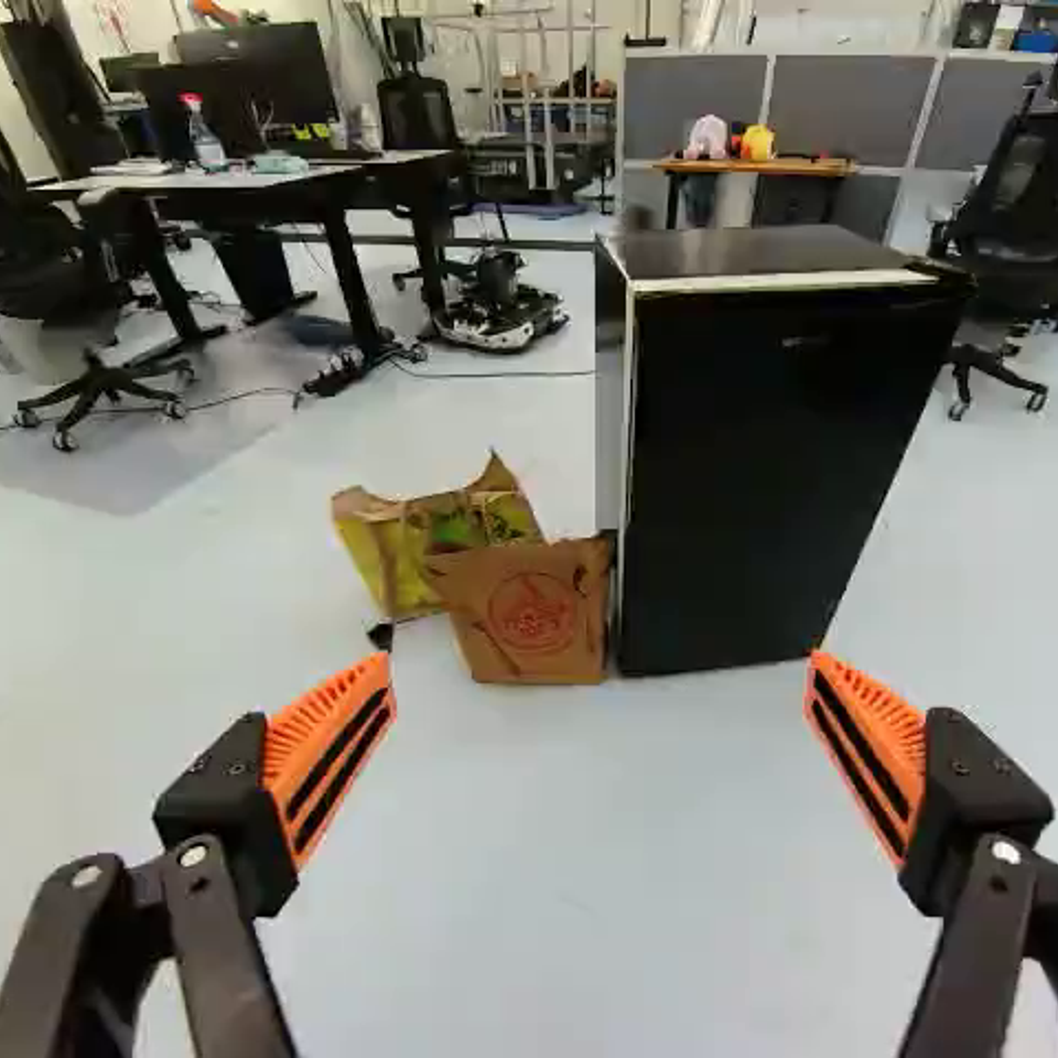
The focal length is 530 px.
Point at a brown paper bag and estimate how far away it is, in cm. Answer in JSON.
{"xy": [525, 605], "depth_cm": 106.1}
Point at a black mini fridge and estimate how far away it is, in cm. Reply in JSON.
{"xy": [772, 358], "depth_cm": 70.3}
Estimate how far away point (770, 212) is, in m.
3.06
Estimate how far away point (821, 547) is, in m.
0.95
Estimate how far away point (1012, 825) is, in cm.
10.6
